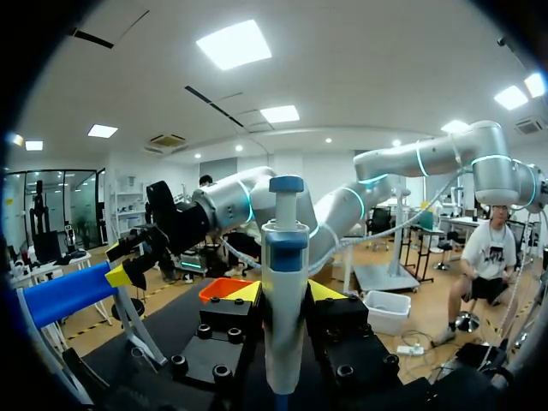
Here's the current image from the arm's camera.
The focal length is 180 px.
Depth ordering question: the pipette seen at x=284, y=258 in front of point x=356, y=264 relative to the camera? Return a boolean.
True
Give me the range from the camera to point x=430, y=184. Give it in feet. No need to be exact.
14
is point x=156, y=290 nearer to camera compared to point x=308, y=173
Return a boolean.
True
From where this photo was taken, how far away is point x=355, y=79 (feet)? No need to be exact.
6
